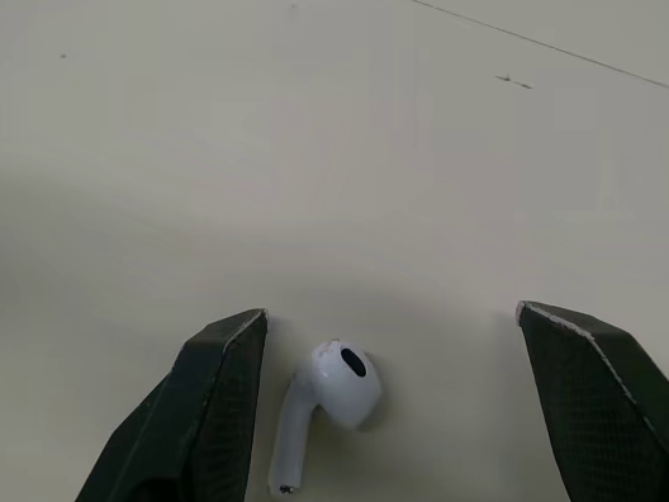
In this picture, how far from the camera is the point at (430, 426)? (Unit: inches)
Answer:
Looks like 3.8 inches.
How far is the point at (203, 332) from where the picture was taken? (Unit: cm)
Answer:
The point at (203, 332) sits about 8.5 centimeters away.
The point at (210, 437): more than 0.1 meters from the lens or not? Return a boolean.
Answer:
false
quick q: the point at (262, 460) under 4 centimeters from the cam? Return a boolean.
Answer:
false
